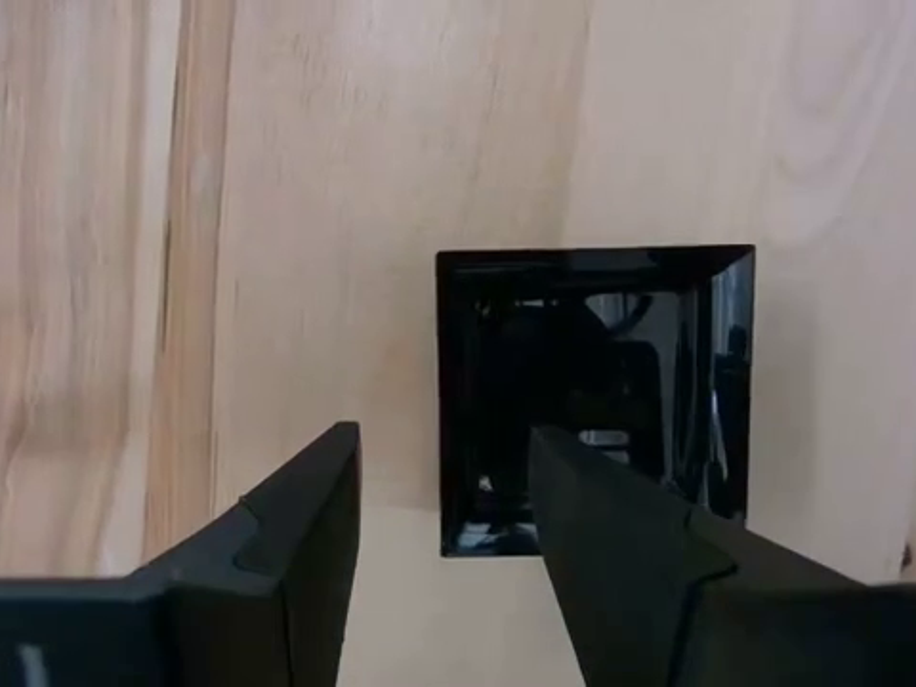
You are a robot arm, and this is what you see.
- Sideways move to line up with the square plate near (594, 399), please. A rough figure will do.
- 3 cm right, roughly.
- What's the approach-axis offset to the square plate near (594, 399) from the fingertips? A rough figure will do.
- 2 cm ahead.
